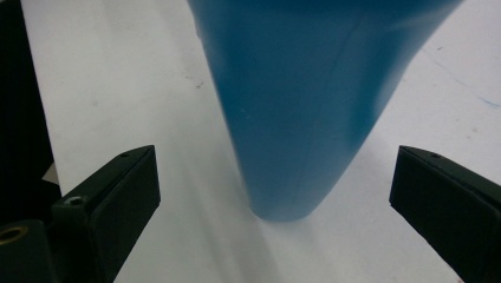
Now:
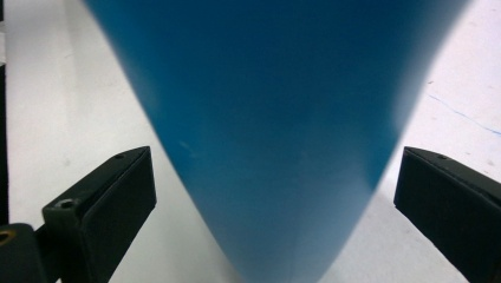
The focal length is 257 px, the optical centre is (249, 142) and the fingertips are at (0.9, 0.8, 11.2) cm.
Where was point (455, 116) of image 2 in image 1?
[454, 84]
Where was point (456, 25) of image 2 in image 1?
out of view
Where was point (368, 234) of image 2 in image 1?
[355, 181]
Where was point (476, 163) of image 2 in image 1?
[462, 129]
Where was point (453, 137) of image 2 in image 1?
[447, 104]
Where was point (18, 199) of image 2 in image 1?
[56, 133]
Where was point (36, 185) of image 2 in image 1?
[69, 122]
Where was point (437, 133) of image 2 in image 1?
[434, 100]
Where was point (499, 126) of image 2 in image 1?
[492, 96]
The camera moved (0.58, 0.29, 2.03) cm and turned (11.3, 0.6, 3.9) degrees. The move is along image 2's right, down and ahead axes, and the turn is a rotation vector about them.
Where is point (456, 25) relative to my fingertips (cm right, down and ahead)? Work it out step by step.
In image 1: out of view, so can't triangulate
Depth by eye ≈ 24.5 cm
Right of the camera ≈ 20.0 cm
Down from the camera ≈ -11.3 cm
From the fingertips = (right, down, depth) - fingertips = (20.0, -11.3, 24.5) - (0.9, 0.8, 11.2) = (19.1, -12.1, 13.3) cm
Between the fingers? no
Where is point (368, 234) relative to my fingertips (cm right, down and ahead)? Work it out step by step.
In image 1: (355, 181)
Lens distortion: small
Without the rotation = (355, 181) rotated by (-11.3, -0.6, -3.9) degrees = (361, 227)
Disparity in x = 361 - 368 = -7 px, too small to triangulate
Depth by eye ≈ 14.2 cm
Right of the camera = (x - centre x) × depth / focal length = (368 - 249) × 14.2 / 257 = 6.6 cm
Down from the camera = (y - centre y) × depth / focal length = (234 - 142) × 14.2 / 257 = 5.1 cm
From the fingertips = (right, down, depth) - fingertips = (6.6, 5.1, 14.2) - (0.9, 0.8, 11.2) = (5.7, 4.3, 3.0) cm
Between the fingers? no
